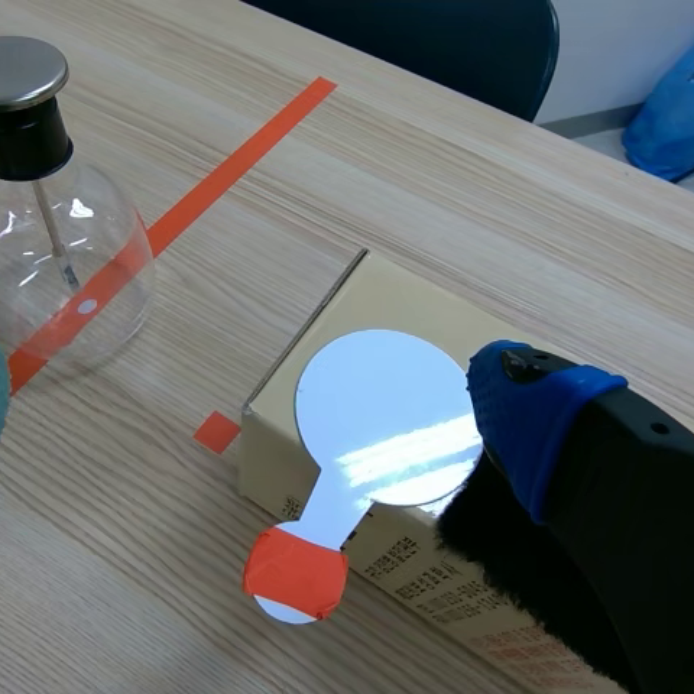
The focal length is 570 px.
Jaw opening for the red-taped handle located at (297, 571)? Roughly is fine. Say it as you would aloud.
twenty millimetres
Let me know the length of the red-taped handle located at (297, 571). Roughly is fine. Say it as you would aloud.
thirty-one millimetres
How far back from the lens is the red-taped handle located at (297, 571)? Roughly is fine. Say it as you would aloud.
one hundred seventy-five millimetres
